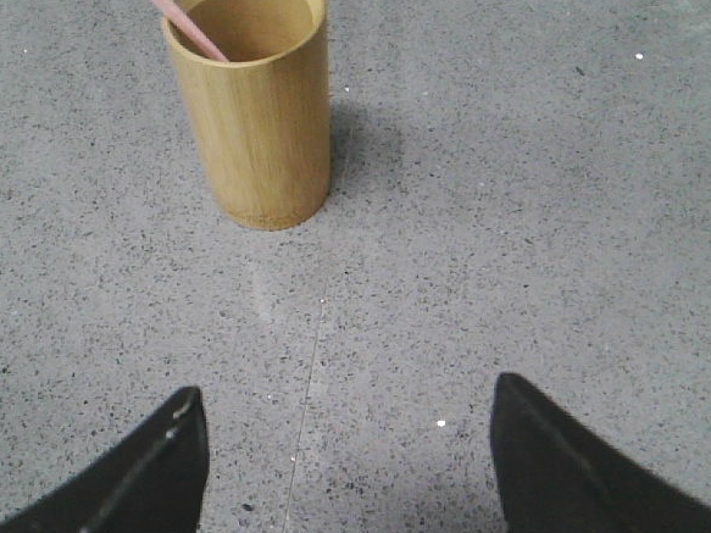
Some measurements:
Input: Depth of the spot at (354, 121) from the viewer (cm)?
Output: Roughly 43.4cm.
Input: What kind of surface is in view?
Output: A grey speckled, stone-like surface
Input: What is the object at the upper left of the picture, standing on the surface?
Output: It is a round, open-topped cup that looks like it is made of bamboo.
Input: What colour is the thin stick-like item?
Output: The thin stick-like item is pink.
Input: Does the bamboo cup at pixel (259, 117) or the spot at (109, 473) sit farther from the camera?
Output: The bamboo cup at pixel (259, 117) is the farther one.
